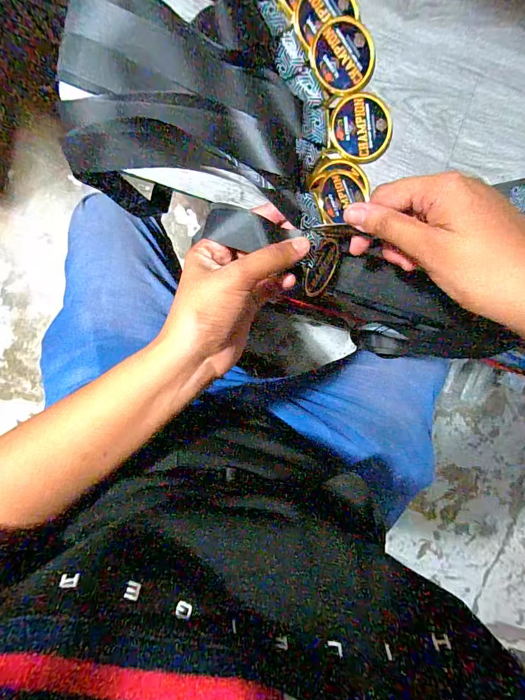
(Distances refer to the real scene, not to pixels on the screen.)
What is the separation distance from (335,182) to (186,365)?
0.584 feet

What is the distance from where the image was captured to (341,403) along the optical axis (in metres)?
0.452

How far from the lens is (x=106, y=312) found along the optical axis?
0.421 meters

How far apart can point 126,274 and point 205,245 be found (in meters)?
0.235

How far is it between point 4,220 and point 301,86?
109.8 cm

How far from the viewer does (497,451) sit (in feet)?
3.809

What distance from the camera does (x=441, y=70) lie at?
10.85 inches

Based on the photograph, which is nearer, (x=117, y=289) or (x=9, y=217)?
(x=117, y=289)

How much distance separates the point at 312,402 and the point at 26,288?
102.0 cm

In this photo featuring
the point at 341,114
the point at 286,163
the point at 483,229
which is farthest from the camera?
the point at 341,114

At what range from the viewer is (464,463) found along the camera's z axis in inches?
46.37

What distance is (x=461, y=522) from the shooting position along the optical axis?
3.917 feet

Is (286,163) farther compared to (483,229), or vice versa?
(286,163)

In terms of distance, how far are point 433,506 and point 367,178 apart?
1231 millimetres

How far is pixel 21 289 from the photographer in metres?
1.049

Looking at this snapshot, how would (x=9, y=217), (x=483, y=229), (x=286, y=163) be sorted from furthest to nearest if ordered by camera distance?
(x=9, y=217), (x=286, y=163), (x=483, y=229)

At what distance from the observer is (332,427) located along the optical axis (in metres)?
0.420

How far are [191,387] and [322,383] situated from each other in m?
0.273

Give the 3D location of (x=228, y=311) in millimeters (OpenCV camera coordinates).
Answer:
(-21, -24, 218)

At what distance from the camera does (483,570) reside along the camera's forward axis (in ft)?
3.925

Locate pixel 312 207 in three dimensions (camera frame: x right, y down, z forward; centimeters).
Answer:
(3.6, -10.2, 25.2)

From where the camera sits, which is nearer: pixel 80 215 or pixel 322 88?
pixel 322 88

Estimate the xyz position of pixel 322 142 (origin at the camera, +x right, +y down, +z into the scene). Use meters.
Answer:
(0.046, -0.160, 0.271)
